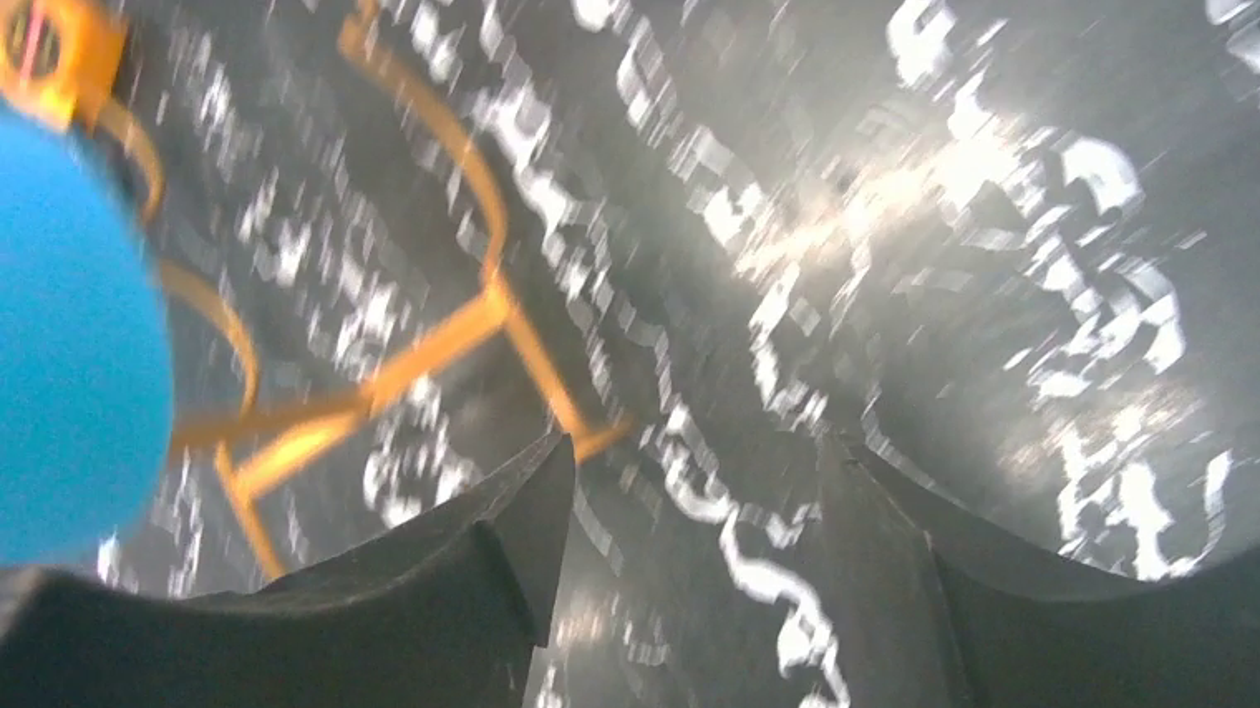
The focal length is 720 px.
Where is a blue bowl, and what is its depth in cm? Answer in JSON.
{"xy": [85, 342], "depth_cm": 10.7}
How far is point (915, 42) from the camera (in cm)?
24.3
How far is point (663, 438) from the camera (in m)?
0.283
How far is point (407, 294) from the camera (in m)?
0.311
